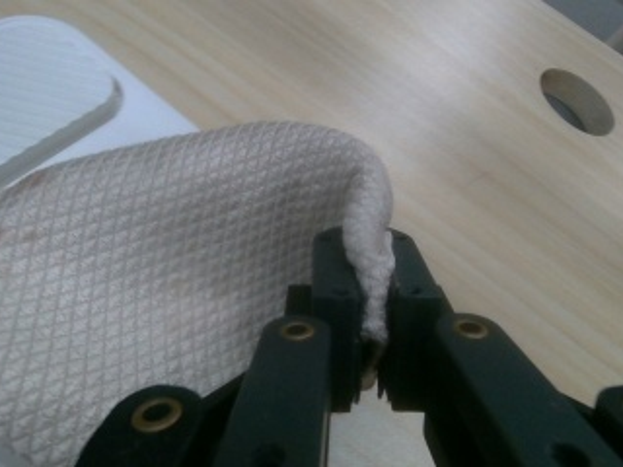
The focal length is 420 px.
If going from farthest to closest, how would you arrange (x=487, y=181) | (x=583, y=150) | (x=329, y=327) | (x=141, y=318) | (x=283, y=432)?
(x=583, y=150) > (x=487, y=181) > (x=141, y=318) > (x=329, y=327) > (x=283, y=432)

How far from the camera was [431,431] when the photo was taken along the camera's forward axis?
0.244 feet

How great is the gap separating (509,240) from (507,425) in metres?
0.138

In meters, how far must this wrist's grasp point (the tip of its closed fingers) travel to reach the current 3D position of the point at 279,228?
0.022

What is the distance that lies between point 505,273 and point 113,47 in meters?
0.173

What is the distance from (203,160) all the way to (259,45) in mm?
92

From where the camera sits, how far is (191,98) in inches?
6.30

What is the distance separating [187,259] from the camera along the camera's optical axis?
0.366 feet

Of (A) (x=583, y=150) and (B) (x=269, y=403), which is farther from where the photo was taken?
(A) (x=583, y=150)

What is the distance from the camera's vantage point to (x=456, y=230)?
0.547 feet

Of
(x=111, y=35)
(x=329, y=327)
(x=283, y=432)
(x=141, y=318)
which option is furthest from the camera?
(x=111, y=35)

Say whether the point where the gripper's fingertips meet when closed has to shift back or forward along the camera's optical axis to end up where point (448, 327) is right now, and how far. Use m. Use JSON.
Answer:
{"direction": "back", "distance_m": 0.042}

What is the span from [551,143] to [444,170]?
0.075m

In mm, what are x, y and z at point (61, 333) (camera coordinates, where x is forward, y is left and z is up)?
(92, 54, -22)

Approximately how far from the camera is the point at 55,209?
100 millimetres

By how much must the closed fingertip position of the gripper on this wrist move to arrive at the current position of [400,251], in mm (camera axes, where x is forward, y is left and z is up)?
(-20, -8, 3)

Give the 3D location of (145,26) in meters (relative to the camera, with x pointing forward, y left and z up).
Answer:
(0.170, 0.067, 0.083)

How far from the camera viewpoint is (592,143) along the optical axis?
8.78 inches

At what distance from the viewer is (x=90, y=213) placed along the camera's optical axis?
0.339 ft

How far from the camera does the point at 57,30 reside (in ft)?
0.512

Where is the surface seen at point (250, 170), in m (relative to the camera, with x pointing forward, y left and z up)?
(0.118, 0.017, 0.018)

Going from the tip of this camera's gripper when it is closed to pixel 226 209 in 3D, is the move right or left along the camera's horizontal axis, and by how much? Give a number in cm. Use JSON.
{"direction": "left", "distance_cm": 3.4}

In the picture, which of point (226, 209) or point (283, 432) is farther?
point (226, 209)

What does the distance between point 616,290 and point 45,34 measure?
0.247 metres

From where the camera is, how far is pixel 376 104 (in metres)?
0.188
